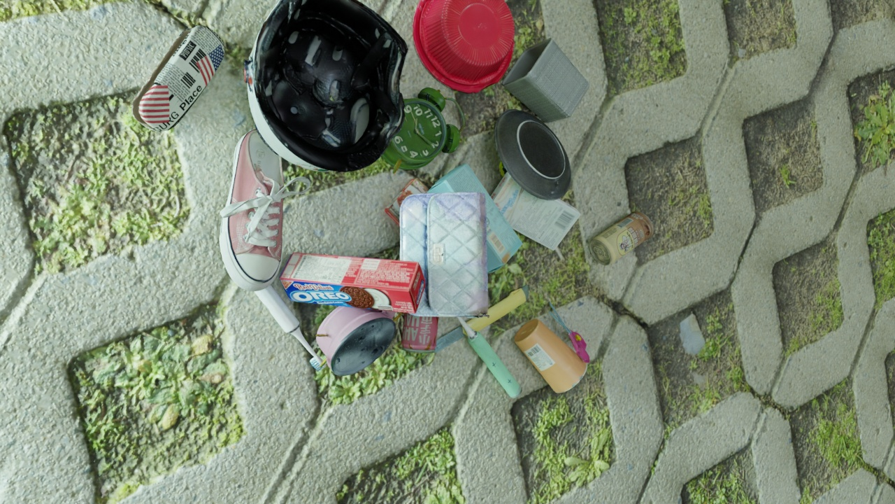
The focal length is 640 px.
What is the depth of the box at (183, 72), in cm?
89.4
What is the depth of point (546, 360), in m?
1.099
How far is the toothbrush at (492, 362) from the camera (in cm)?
110.0
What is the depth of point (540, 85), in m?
1.079
